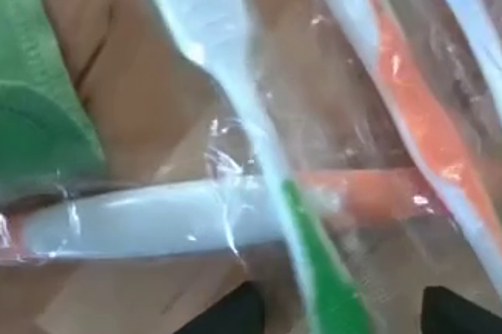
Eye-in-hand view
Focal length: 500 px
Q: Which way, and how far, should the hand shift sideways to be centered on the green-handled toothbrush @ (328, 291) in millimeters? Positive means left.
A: 4
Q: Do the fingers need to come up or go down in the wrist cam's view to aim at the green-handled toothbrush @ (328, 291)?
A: up
